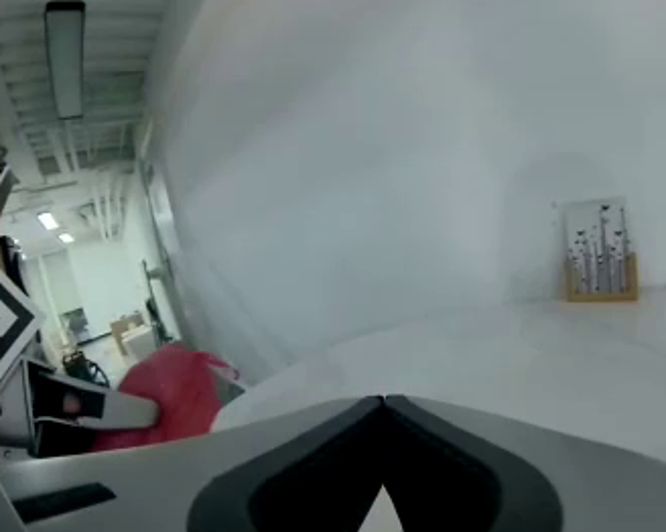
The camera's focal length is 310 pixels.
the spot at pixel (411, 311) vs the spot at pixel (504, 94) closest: the spot at pixel (504, 94)
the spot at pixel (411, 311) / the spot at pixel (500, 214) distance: 300 mm
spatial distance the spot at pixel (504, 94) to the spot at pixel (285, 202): 676 mm
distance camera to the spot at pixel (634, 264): 292 mm
